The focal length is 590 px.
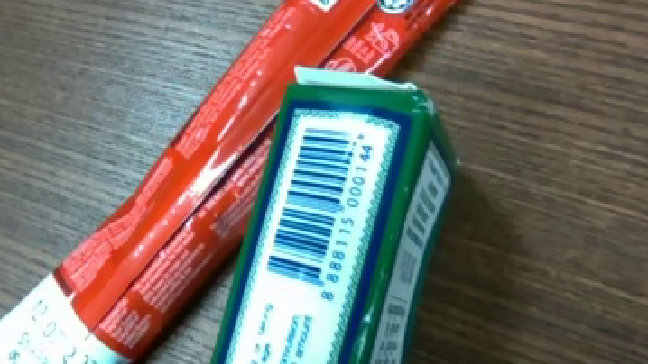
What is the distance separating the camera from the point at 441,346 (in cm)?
11.4

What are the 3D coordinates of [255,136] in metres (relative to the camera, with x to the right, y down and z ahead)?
(-0.015, -0.010, 0.122)

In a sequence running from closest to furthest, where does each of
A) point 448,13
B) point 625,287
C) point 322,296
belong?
point 322,296, point 625,287, point 448,13

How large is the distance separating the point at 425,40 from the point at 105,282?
86 millimetres

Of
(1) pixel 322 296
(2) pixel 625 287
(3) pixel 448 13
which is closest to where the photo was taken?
(1) pixel 322 296

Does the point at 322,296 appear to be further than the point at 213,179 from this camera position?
No

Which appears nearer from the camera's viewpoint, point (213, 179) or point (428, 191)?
point (428, 191)

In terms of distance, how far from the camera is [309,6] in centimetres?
12.7

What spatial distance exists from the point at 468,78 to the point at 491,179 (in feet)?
0.073

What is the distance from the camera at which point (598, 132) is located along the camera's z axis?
0.393 feet

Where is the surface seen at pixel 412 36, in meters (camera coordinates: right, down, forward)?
(0.018, -0.030, 0.126)

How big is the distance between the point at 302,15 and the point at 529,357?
3.21 inches

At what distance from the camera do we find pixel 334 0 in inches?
4.97

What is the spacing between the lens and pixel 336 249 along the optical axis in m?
0.086

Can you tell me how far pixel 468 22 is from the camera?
131 mm

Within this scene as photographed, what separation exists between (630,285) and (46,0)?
0.157 metres

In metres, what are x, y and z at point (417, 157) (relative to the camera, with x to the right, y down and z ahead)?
(0.013, -0.003, 0.089)

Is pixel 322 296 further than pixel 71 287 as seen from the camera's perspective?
No

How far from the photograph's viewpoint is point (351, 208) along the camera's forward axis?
0.087 m

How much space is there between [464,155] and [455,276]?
0.025m

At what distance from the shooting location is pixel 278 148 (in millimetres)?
93

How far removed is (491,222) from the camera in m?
0.119
